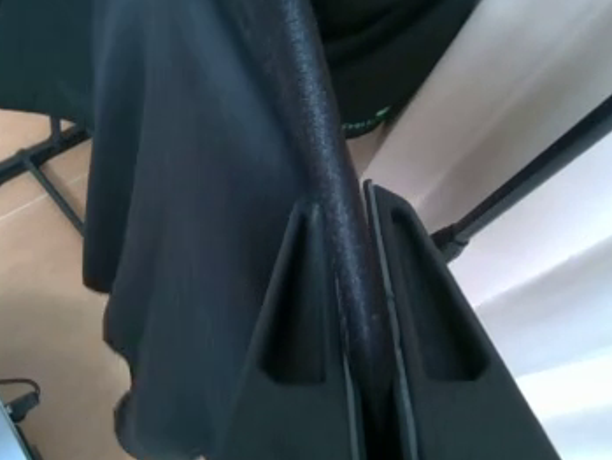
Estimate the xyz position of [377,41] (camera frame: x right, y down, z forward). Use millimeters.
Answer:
(78, -203, 608)

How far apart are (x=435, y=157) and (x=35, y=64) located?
21.04 inches

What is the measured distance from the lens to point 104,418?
3.490ft

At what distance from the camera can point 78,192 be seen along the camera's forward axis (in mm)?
1233

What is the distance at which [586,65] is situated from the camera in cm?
57.9

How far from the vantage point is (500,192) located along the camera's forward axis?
47.1 centimetres

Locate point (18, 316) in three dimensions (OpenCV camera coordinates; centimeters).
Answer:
(-55.1, 16.6, 108.4)

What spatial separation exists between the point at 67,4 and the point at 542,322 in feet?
2.381

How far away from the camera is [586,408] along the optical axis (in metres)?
0.827

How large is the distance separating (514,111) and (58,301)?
0.907 metres

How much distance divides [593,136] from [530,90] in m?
0.289

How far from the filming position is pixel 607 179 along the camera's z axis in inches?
24.14

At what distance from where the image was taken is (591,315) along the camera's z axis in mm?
732

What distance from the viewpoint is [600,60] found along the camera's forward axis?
0.564 meters

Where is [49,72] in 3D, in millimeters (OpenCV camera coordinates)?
(-301, -185, 664)

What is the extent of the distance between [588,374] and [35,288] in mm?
988

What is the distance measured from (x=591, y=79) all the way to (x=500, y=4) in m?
0.124

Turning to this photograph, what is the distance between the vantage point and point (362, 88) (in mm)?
677
